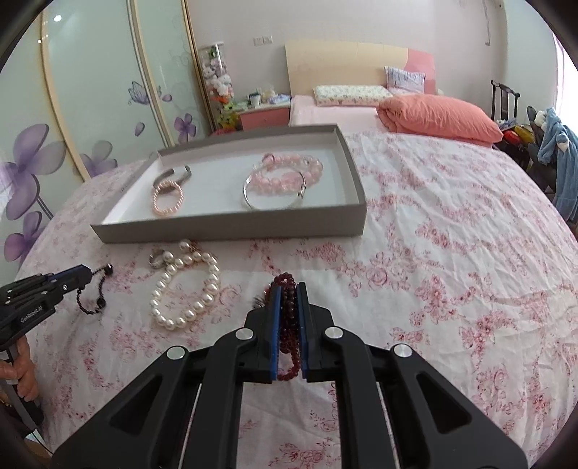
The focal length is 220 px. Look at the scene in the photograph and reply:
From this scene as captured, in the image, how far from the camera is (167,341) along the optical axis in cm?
13.7

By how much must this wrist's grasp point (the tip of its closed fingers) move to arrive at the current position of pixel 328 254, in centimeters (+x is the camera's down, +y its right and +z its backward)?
(-2.0, 3.1, -5.0)

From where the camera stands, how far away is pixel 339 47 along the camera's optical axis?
146.0 centimetres

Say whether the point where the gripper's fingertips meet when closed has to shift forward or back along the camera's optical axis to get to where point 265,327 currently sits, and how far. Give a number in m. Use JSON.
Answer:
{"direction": "back", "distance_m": 0.049}

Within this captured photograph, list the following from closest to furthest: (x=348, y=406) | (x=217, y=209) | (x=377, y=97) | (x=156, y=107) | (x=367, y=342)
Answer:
(x=348, y=406)
(x=367, y=342)
(x=217, y=209)
(x=156, y=107)
(x=377, y=97)

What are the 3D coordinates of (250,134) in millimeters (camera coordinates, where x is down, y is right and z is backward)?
(-160, -61, -331)

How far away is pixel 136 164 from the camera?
0.425 m

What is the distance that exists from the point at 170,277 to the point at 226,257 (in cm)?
5.6

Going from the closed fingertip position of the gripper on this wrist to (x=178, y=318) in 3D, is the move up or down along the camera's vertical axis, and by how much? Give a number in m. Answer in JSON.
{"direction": "down", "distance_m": 0.026}

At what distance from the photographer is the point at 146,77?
1.009m

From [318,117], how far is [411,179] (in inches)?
51.83

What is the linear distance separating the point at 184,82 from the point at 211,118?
1.865 feet

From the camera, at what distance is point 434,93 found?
5.136 ft

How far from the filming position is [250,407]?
0.336ft

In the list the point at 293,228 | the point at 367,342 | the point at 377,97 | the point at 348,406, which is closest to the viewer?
the point at 348,406

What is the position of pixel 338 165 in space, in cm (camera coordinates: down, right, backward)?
(-8.9, 6.4, -27.3)

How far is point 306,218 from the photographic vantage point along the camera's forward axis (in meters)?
0.176

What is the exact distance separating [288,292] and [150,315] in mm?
126

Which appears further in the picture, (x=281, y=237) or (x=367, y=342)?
(x=281, y=237)

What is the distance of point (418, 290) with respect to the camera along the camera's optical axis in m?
0.143

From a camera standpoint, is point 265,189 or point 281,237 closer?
point 281,237

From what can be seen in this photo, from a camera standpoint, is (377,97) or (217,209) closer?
(217,209)

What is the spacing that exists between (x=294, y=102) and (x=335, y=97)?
1.254 feet

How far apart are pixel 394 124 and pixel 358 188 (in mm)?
1184

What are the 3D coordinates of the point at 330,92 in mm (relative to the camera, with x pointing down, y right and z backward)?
(-1144, 340, -1520)

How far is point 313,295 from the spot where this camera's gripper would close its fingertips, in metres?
0.032

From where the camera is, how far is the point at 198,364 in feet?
0.200
